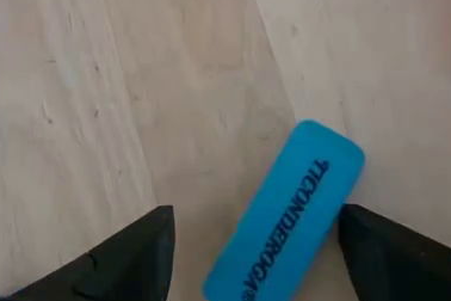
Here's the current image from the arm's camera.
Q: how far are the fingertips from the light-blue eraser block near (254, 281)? Around 1.8 centimeters to the light-blue eraser block near (254, 281).
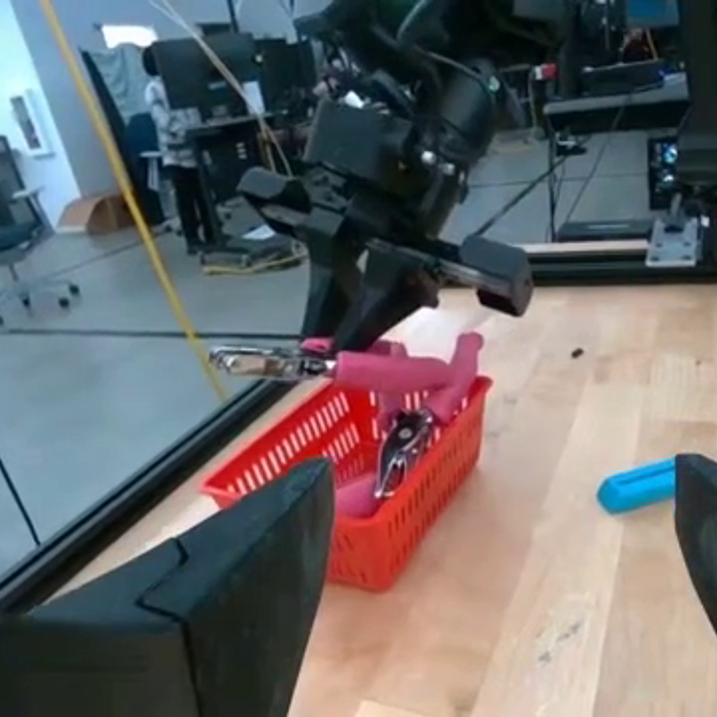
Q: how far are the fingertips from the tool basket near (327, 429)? Around 31.9 centimeters to the tool basket near (327, 429).
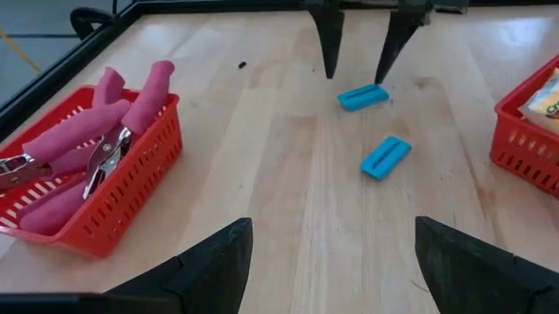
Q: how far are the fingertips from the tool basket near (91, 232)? Around 18.7 centimeters to the tool basket near (91, 232).
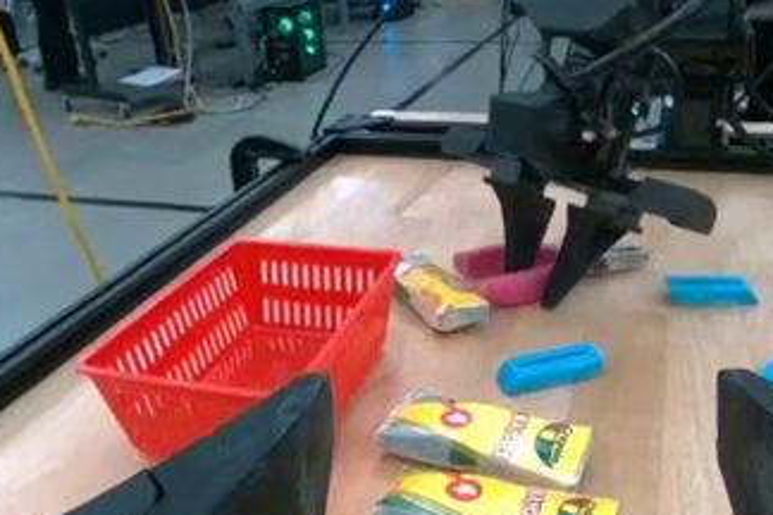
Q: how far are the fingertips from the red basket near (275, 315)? Around 38.1 centimeters to the red basket near (275, 315).
